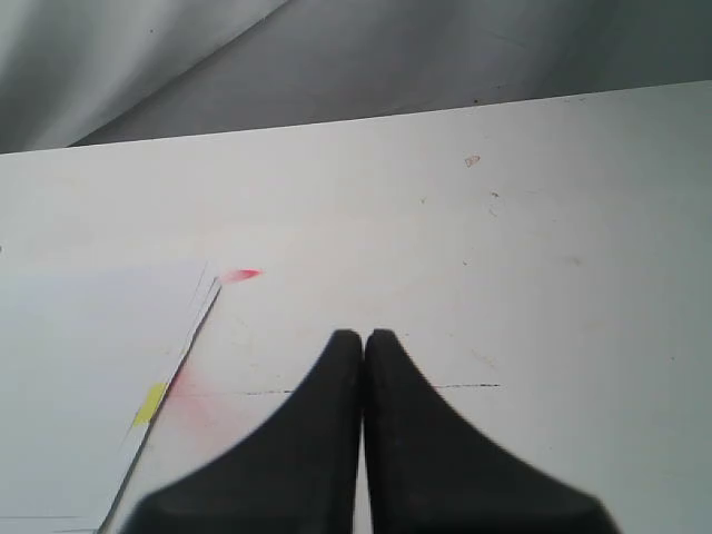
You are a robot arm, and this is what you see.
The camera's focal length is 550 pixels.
What distance is the surface at column 52, row 433 from the camera at? Give it in mm. -> 334 mm.
Which of the paper located at column 82, row 378 and the surface at column 563, row 136 is the camera farther from? -> The surface at column 563, row 136.
i need the depth for the surface at column 477, row 248
Give it in mm. -> 423 mm.
Which is closest to the camera between the surface at column 662, row 208 and the surface at column 690, row 314? -> The surface at column 690, row 314.
depth of the surface at column 635, row 114
Give it in mm. -> 569 mm.
Estimate the distance from the camera to the surface at column 282, row 362. Give it in mm. -> 355 mm.
